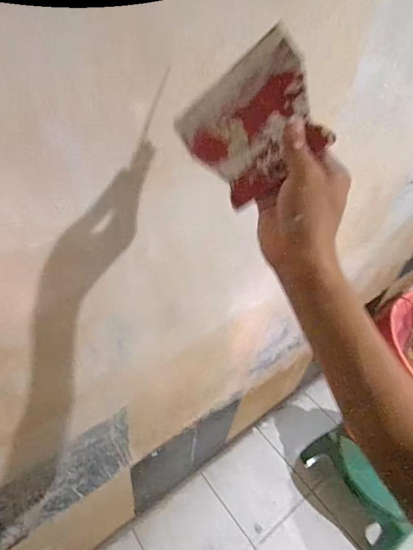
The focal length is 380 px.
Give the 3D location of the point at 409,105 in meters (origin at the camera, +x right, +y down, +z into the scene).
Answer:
(0.421, -0.350, 0.778)

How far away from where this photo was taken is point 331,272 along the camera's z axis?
0.302 metres

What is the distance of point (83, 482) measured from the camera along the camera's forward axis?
0.813 metres

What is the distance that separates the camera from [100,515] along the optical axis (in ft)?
4.018

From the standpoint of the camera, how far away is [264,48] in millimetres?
315

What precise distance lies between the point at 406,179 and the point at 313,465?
43.20 inches

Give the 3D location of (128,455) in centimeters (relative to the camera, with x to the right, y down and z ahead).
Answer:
(-18.2, 41.8, 87.2)

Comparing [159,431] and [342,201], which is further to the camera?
[159,431]

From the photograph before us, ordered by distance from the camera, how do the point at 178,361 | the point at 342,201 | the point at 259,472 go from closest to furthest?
the point at 342,201 → the point at 178,361 → the point at 259,472

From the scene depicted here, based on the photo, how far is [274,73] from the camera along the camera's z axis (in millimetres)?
314

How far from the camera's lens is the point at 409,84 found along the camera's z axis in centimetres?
75.3

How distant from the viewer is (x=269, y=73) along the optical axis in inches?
12.45

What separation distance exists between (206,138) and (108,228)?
0.154 metres

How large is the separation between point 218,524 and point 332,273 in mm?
1291

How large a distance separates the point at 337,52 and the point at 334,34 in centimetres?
3.5

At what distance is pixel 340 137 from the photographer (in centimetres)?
89.0

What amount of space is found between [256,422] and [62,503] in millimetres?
878

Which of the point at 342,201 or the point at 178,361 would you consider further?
the point at 178,361

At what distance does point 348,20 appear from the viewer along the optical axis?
75.8 centimetres

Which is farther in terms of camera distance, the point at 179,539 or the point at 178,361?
the point at 179,539

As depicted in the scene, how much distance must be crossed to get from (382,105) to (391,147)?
0.303 feet

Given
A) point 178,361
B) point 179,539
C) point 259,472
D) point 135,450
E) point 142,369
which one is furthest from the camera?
point 259,472

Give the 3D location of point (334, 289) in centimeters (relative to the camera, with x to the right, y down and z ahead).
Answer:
(10.5, 1.2, 30.8)
